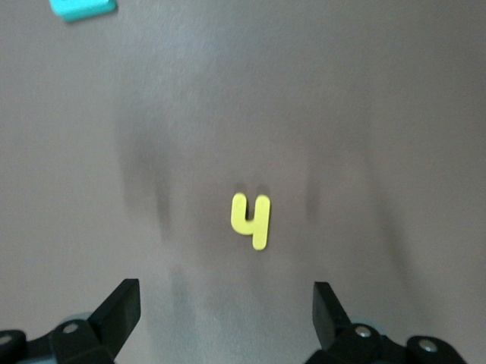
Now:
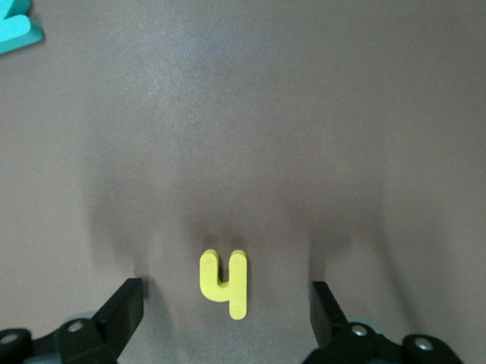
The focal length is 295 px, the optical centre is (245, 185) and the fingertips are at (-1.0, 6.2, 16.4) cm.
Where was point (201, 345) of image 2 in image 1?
[226, 270]
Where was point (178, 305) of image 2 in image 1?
[210, 236]
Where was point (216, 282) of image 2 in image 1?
[244, 219]
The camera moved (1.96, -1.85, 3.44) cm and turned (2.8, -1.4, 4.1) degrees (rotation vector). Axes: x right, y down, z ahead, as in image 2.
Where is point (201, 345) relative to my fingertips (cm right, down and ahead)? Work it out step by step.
Same point in image 1: (226, 270)
Lens distortion: small
Without the rotation = (226, 270) rotated by (-2.8, 1.4, -4.1) degrees = (240, 287)
Parallax in y = 287 - 345 = -58 px
Pixels from centre = 287 - 185 = 102 px
Depth = (focal length × move down - pixels from centre × move ahead) / parallax = (295 × (-1.85) - 102 × 3.44) / (-58) = (-545.75 - 350.88) / (-58) = -896.63 / (-58) = 15.5 cm
Right of the camera = (x - centre x) × depth / focal length = (201 - 245) × 15.5 / 295 = -2.3 cm
Down from the camera = (y - centre y) × depth / focal length = (345 - 185) × 15.5 / 295 = 8.4 cm
From the fingertips = (right, down, depth) - fingertips = (-2.3, 8.4, 15.5) - (-1.0, 6.2, 16.4) = (-1.3, 2.2, -0.9) cm
Would closing now pinch that exact spot? no
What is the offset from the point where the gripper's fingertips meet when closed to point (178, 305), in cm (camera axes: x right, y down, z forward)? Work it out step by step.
Same point in image 1: (210, 236)
Lens distortion: small
Without the rotation = (210, 236) rotated by (-2.8, 1.4, -4.1) degrees = (221, 253)
Parallax in y = 253 - 305 = -52 px
Pixels from centre = 253 - 185 = 68 px
Depth = (focal length × move down - pixels from centre × move ahead) / parallax = (295 × (-1.85) - 68 × 3.44) / (-52) = (-545.75 - 233.92) / (-52) = -779.67 / (-52) = 15.0 cm
Right of the camera = (x - centre x) × depth / focal length = (178 - 245) × 15.0 / 295 = -3.4 cm
Down from the camera = (y - centre y) × depth / focal length = (305 - 185) × 15.0 / 295 = 6.1 cm
From the fingertips = (right, down, depth) - fingertips = (-3.4, 6.1, 15.0) - (-1.0, 6.2, 16.4) = (-2.4, -0.1, -1.4) cm
Would closing now pinch that exact spot? maybe
